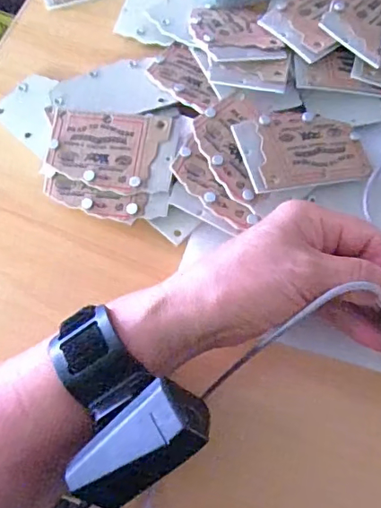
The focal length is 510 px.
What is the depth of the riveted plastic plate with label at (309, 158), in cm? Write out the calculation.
Endpoints: (242, 160), (361, 143)
Physical span ≈ 7.6 cm
Span in pixels = √((361 − 242)² + (160 − 143)²) = 120 px
Depth = focal length × physical span / span in pixels = 510 × 7.6 / 120 = 32.3 cm
